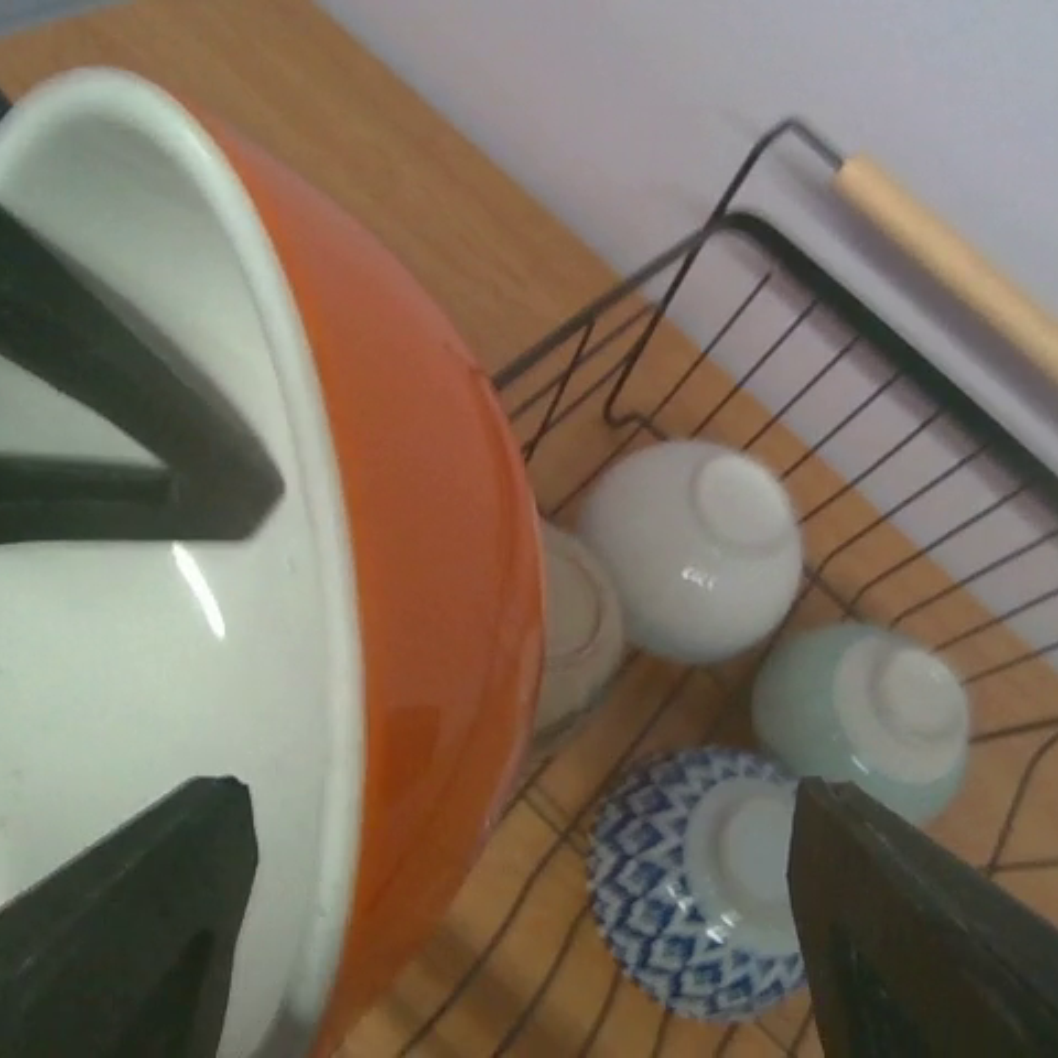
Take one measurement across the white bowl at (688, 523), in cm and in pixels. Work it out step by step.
Real size ≈ 10.7 cm
Edge pixels: (651, 448), (746, 646)
Apparent size = √((746 − 651)² + (646 − 448)²) = 220 px
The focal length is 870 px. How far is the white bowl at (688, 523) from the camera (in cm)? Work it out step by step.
Distance from the camera = focal length × real size ÷ apparent size = 870 × 10.7 ÷ 220 = 42.3 cm
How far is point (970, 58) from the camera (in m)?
0.384
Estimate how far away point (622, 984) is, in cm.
37.4
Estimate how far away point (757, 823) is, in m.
0.348
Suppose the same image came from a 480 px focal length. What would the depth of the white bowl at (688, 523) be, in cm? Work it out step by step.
Distance from the camera = focal length × real size ÷ apparent size = 480 × 10.7 ÷ 220 = 23.3 cm
